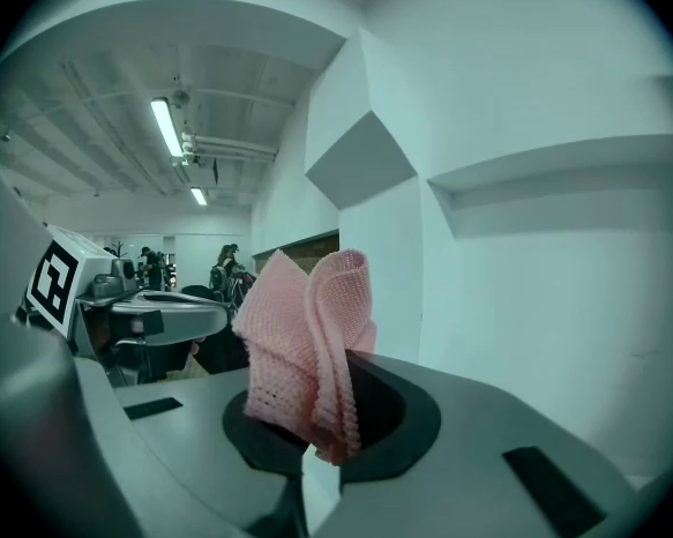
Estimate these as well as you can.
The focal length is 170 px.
From the viewpoint of this photo, the spot at pixel (x=323, y=152) is 502mm away.
A straight line from the spot at pixel (x=401, y=316) to the spot at pixel (x=458, y=146) would be 467mm long.
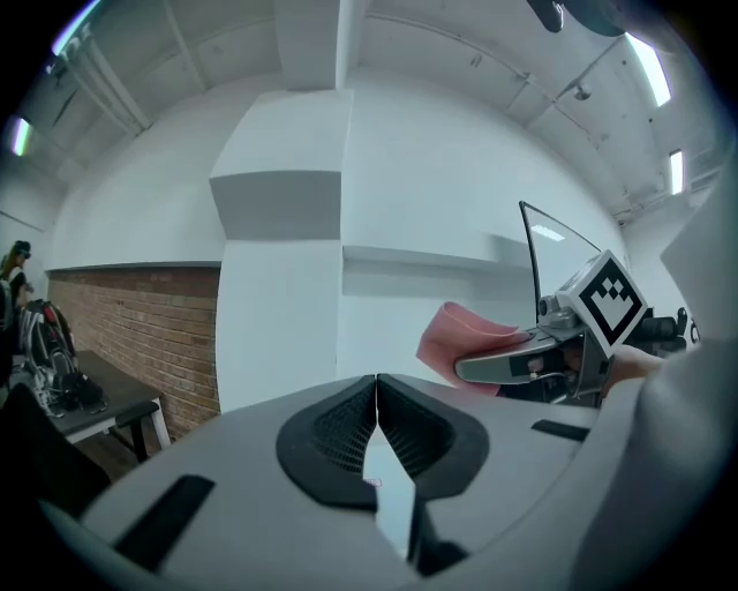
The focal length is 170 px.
From the viewpoint of this photo, the spot at pixel (x=477, y=306) is 773mm away.
A straight line from the spot at pixel (x=461, y=204) to the spot at pixel (x=291, y=275) would be 713mm long.
